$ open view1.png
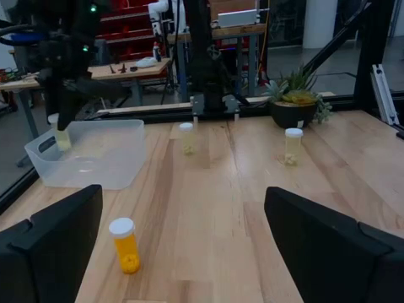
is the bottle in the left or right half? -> Left.
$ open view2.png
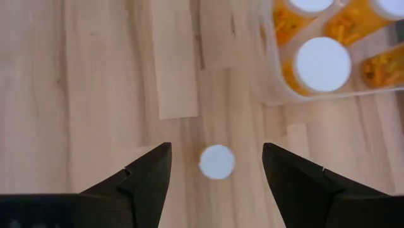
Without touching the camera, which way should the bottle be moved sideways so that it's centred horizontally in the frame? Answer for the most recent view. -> Left.
